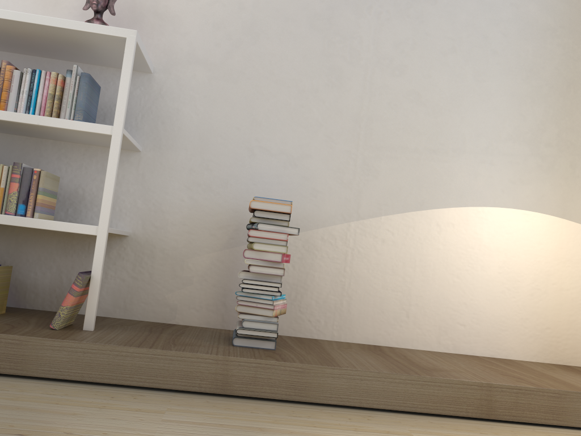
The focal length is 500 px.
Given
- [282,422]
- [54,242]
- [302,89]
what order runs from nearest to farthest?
[282,422], [54,242], [302,89]

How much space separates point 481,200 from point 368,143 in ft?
2.43

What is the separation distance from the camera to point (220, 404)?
1.93 metres

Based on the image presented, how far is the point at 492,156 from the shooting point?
297cm

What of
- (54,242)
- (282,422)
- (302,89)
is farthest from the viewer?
(302,89)

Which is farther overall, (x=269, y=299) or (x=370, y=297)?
(x=370, y=297)

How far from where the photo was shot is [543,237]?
117 inches

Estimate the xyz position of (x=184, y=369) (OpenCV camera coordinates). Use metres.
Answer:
(-0.43, 0.61, 2.02)

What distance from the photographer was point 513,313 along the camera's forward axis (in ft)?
9.56

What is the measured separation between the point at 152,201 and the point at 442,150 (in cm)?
168

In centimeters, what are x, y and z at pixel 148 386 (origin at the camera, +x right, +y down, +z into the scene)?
(-56, 67, 200)

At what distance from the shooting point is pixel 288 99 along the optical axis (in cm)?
287

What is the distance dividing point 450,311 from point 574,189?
41.9 inches

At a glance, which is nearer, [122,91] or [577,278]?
[122,91]

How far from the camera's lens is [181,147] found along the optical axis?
9.15 feet

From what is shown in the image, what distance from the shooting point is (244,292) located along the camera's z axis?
93.2 inches

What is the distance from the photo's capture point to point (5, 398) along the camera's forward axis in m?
1.71

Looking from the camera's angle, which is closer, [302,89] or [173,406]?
[173,406]

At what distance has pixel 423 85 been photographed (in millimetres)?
2955

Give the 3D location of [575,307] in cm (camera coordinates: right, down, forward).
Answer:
(167, 52, 295)

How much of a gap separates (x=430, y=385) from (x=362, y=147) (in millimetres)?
1364

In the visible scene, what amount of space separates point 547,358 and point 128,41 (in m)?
2.83

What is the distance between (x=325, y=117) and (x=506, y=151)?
3.60ft
